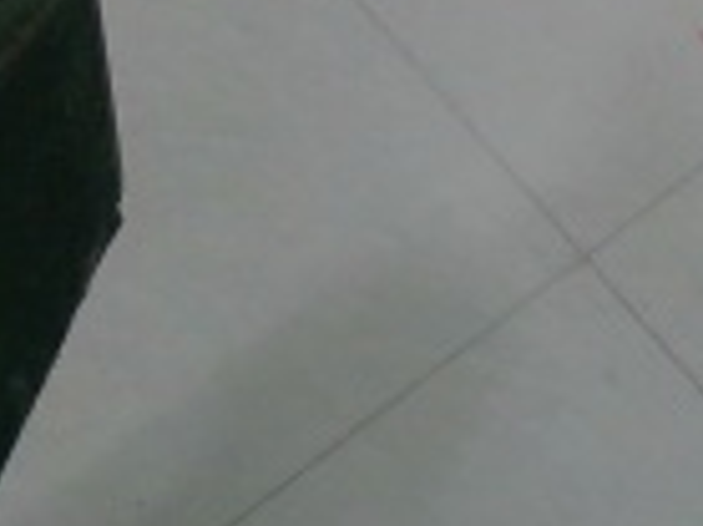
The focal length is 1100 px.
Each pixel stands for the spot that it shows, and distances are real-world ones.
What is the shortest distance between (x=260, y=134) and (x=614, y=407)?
5.9 centimetres

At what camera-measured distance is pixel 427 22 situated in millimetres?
157

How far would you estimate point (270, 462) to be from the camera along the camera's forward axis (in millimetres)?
134

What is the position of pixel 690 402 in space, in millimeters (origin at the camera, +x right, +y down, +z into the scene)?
(42, 17, 136)

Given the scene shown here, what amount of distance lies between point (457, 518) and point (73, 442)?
46 millimetres

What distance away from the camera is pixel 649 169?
148mm

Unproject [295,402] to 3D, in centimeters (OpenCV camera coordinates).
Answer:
(-0.6, 1.6, 13.6)

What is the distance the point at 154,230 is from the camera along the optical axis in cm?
14.5

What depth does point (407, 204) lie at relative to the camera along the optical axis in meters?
0.146

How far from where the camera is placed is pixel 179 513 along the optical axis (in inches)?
5.19

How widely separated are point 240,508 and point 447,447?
25 millimetres

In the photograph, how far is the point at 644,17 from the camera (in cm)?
15.7

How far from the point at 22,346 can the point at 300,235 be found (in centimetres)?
5.8

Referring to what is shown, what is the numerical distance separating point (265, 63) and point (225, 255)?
0.030 meters

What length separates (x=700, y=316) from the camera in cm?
14.0

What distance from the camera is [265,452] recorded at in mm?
134

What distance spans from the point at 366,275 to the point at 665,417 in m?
0.041

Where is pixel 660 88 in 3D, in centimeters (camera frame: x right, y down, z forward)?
(4.4, -2.5, 15.2)
